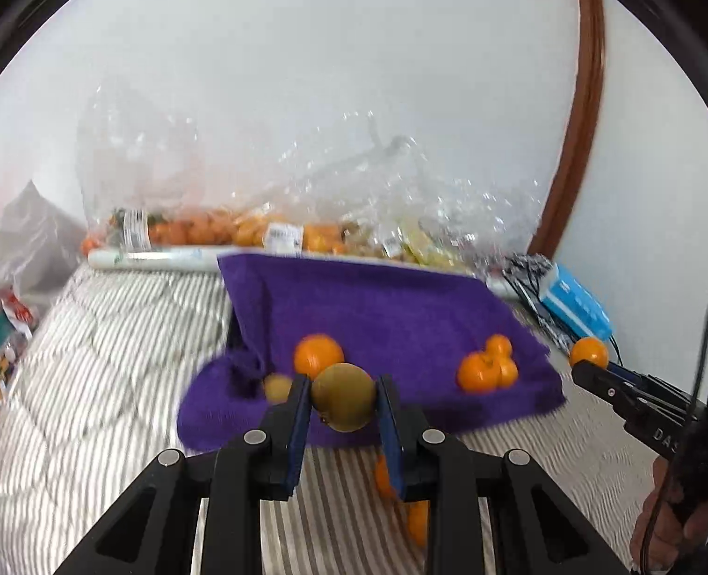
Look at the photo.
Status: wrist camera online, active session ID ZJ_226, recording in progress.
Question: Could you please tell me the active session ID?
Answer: ZJ_226

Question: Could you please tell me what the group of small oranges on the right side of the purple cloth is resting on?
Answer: On the purple cloth

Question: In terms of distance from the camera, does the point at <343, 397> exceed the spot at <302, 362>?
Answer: No

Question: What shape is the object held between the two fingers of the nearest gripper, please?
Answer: It is round, like a ball.

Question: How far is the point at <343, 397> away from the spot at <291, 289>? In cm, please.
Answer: Around 23.3 centimeters

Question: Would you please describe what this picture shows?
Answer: A black gripper holds a round yellowish-brown fruit over a bed with striped covers, where orange fruits lie on and around a purple cloth, with clear plastic bags of produce behind and another gripper holding an orange fruit at the right.

